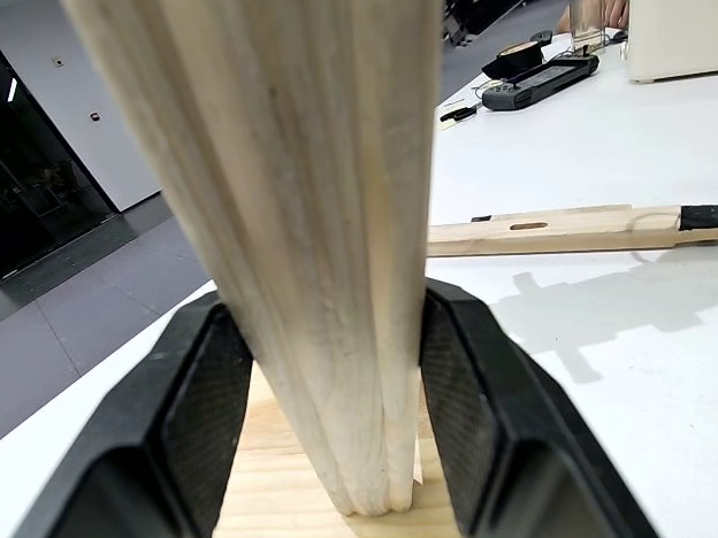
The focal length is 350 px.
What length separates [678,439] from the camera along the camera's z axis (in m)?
0.16

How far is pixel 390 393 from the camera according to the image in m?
0.09

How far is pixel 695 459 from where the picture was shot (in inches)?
5.93

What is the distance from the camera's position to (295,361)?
8.1 cm

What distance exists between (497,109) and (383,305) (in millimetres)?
728

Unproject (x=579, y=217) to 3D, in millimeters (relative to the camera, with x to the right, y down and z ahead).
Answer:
(186, -43, 298)

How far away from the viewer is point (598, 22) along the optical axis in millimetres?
729

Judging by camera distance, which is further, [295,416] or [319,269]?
[295,416]

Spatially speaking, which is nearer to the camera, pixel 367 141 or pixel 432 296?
pixel 367 141

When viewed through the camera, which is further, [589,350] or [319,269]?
[589,350]

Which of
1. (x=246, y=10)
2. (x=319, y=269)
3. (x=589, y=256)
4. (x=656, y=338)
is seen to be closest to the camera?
(x=246, y=10)

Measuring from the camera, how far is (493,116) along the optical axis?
0.69 meters

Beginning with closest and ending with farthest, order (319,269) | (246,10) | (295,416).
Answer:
1. (246,10)
2. (319,269)
3. (295,416)

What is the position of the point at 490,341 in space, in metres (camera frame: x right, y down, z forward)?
(0.024, 0.013, 0.063)

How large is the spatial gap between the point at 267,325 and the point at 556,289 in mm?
256

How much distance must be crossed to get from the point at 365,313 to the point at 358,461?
0.08 meters

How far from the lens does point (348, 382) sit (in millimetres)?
86

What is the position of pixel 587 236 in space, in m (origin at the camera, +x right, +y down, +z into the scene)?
(0.184, -0.026, 0.283)

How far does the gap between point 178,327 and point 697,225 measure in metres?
0.33

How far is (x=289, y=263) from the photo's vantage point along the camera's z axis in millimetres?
63

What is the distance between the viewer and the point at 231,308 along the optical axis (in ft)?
0.24

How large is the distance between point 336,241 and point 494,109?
2.430 feet

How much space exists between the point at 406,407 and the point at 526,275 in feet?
0.75
